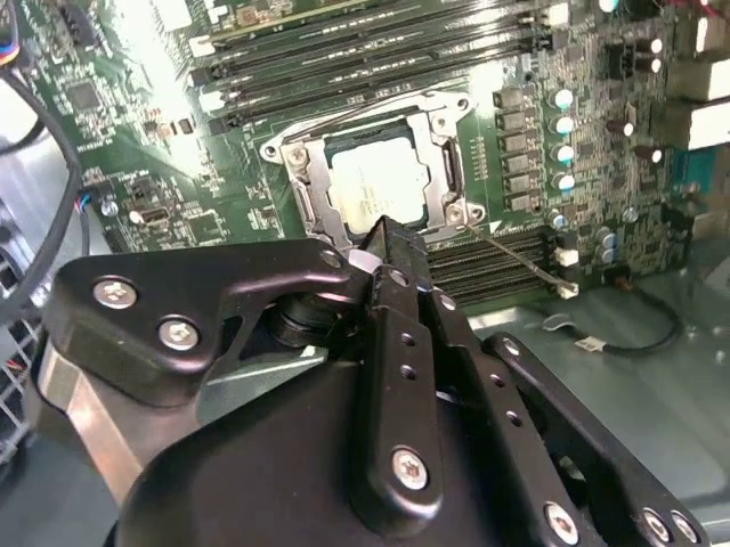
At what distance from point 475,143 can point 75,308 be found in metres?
0.197

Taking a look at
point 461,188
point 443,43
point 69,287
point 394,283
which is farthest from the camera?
point 461,188

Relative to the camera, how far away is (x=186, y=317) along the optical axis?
0.075 m

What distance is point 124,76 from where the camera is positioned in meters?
0.203

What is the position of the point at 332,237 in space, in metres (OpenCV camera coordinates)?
(-0.016, -0.017, 0.236)

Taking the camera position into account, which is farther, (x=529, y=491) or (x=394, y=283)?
(x=394, y=283)

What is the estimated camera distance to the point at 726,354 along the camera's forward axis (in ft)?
0.650

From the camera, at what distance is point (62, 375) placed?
2.78 inches

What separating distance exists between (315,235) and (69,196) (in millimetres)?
113

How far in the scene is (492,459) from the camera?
0.256ft

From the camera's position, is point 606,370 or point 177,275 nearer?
point 177,275

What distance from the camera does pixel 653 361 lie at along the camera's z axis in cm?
20.9

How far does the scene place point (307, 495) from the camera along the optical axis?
0.202 feet

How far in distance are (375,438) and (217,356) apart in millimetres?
29

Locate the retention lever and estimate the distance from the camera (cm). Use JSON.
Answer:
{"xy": [514, 253], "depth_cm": 24.9}

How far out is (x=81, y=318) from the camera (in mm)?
66

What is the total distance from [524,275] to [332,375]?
0.648ft

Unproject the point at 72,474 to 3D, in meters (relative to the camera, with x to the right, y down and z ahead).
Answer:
(-0.151, 0.106, 0.231)
